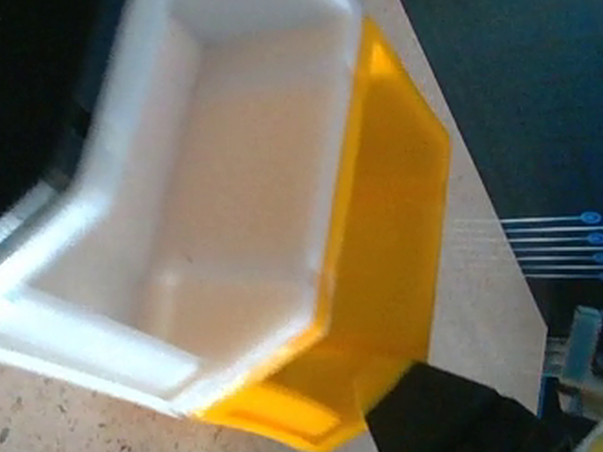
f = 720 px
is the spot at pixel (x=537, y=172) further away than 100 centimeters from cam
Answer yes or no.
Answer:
no
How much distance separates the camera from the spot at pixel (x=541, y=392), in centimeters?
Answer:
The depth is 92.5 centimeters.
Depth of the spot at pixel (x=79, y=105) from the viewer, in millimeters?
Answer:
Depth: 169 millimeters.
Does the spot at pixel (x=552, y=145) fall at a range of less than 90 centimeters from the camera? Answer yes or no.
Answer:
yes
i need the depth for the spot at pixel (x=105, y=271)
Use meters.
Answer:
0.282 meters, roughly.
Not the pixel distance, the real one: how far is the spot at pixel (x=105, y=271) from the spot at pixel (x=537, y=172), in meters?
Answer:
About 0.514 meters, straight-line.
